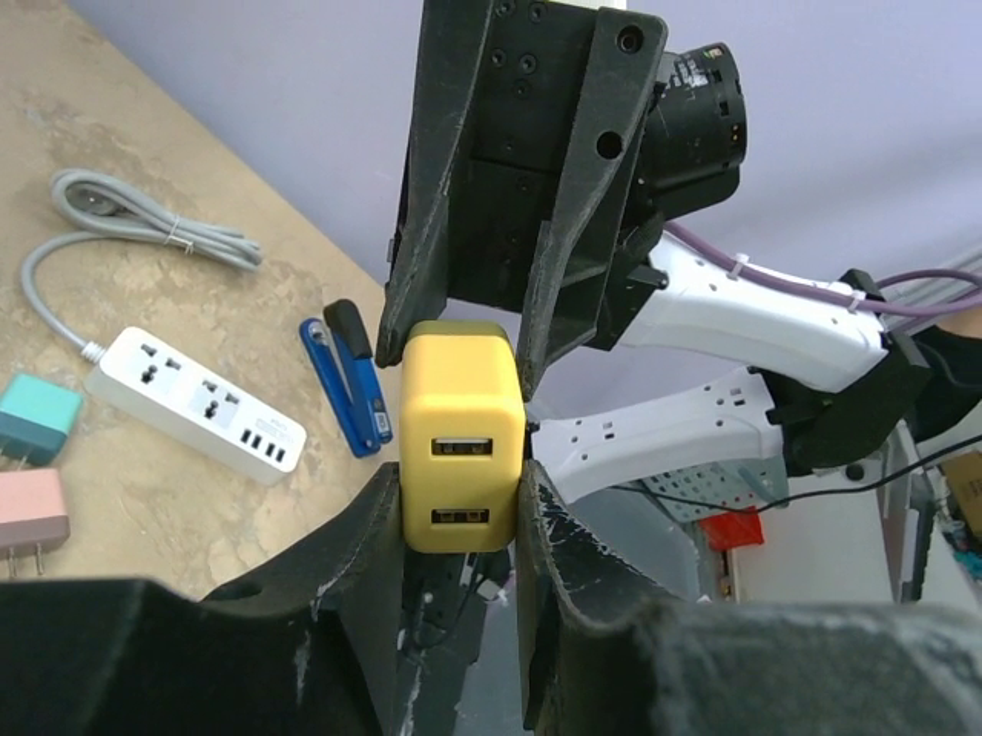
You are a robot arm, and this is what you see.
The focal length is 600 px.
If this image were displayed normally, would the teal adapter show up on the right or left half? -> Left
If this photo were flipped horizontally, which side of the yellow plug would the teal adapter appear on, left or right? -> Right
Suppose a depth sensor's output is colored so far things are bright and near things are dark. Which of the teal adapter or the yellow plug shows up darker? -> The yellow plug
